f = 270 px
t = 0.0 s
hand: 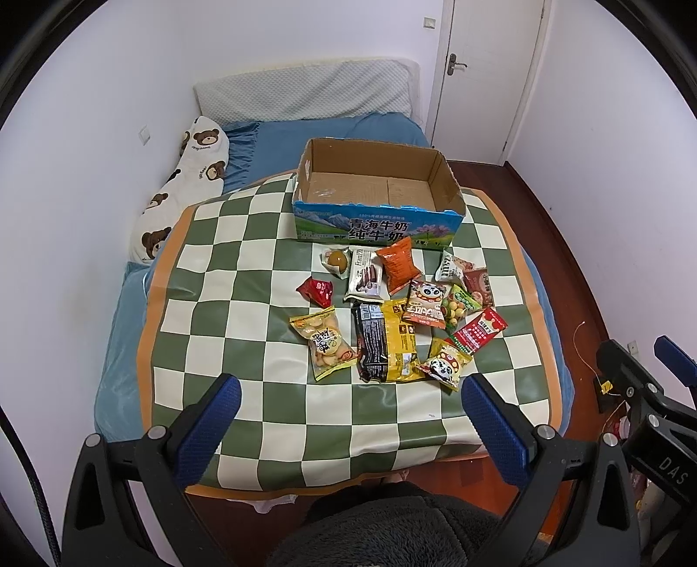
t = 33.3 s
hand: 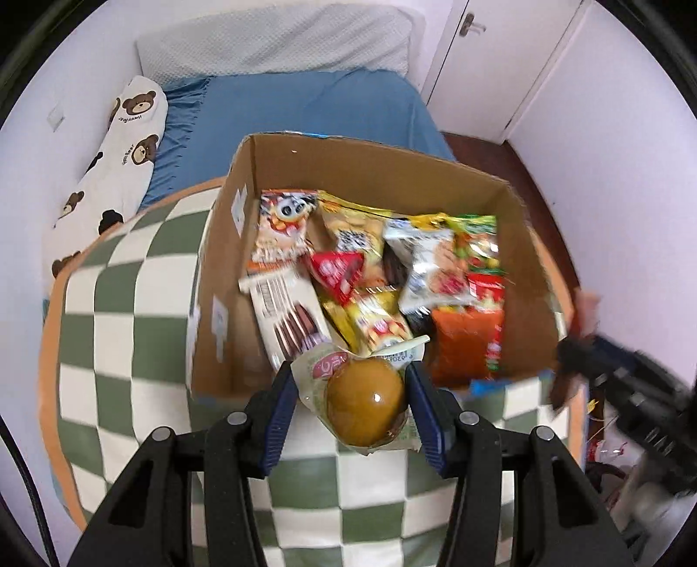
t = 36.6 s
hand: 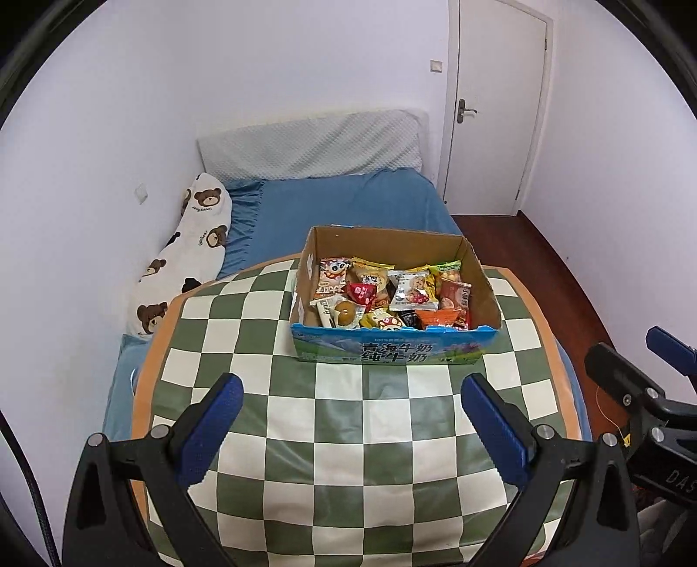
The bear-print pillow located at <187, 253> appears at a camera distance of 1.06 meters.
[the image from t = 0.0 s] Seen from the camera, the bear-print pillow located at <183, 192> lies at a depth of 1.01 meters.
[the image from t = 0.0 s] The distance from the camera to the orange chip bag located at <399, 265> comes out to 0.47 meters.
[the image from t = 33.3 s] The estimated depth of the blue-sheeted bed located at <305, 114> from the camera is 0.86 meters.
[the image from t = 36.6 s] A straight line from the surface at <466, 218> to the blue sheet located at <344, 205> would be 1.24 meters long.
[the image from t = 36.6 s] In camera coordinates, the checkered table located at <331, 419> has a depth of 0.39 meters.
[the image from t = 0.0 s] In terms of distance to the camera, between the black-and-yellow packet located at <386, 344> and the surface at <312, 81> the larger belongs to the surface at <312, 81>.
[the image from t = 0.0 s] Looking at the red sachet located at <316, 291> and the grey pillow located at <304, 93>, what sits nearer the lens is the red sachet.
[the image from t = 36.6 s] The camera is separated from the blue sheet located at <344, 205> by 1.36 meters.
